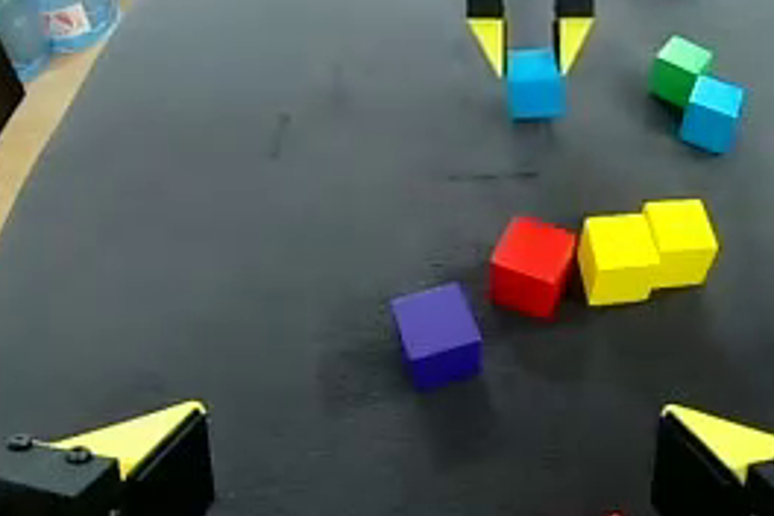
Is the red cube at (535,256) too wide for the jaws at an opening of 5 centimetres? Nope.
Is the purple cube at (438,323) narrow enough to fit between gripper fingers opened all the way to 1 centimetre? Nope.
